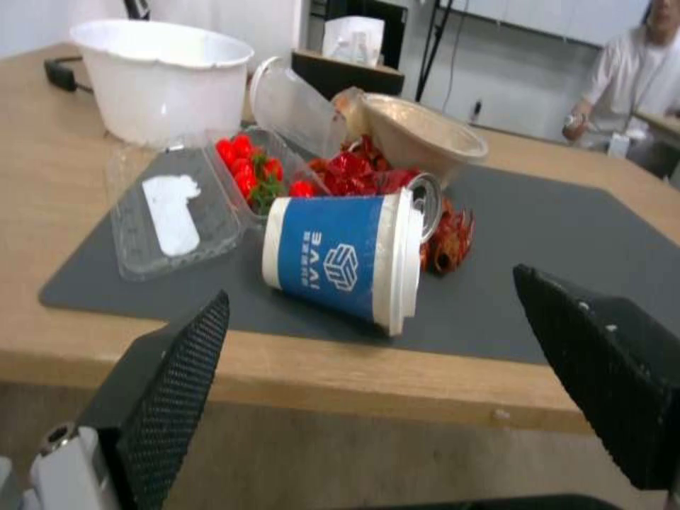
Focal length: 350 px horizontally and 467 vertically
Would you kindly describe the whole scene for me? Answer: A wooden table with a dark grey mat holds a cluttered group of items, including a blue and white cup on its side, clear plastic containers, bright red items, a tilted bowl and a large white basin. Two black gripper fingers reach in from the sides of the view. A person in a light-coloured top is partly visible in the background.
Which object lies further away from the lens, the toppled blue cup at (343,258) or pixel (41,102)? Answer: Pixel (41,102).
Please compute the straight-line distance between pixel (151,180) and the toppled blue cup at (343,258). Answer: 256 mm.
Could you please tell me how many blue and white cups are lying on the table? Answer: Just one.
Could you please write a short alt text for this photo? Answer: A robot gripper faces a table cluttered with used food containers, red items and a tipped-over cup.
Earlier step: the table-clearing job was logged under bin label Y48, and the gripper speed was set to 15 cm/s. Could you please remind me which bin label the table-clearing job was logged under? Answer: The job was logged under bin label Y48.
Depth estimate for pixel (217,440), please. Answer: 971 mm.
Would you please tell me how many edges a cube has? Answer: A cube has twelve edges.
